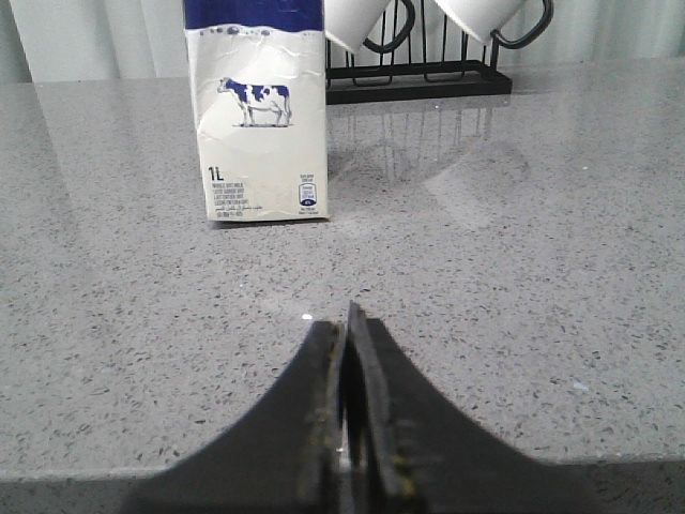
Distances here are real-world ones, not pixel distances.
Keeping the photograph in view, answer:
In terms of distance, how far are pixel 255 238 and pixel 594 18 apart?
653mm

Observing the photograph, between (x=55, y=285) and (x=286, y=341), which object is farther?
(x=55, y=285)

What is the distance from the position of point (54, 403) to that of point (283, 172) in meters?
0.163

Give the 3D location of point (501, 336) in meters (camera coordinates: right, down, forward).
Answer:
(0.067, 0.044, 0.223)

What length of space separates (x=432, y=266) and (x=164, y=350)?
13.7 centimetres

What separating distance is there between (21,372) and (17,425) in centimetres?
3.1

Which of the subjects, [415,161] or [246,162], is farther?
[415,161]

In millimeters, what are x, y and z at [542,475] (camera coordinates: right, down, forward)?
(23, 28, 62)

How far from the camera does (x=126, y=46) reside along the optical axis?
28.48 inches

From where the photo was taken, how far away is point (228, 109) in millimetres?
286

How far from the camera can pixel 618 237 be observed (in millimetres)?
294

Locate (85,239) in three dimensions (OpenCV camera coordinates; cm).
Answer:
(-15.5, 0.4, 31.6)

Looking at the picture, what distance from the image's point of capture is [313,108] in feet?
0.948

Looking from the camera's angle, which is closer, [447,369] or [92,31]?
[447,369]

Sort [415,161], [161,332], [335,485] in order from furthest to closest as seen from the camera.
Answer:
[415,161] > [161,332] > [335,485]

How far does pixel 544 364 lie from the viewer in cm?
20.7

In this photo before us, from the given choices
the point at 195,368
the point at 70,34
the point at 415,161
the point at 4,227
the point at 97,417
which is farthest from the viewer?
the point at 70,34

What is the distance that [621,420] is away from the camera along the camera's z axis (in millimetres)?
182

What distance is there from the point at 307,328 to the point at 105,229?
0.167 meters

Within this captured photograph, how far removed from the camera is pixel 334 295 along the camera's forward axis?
0.255m

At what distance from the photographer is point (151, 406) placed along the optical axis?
195mm

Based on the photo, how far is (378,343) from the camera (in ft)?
0.348

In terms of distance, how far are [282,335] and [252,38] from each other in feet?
0.504
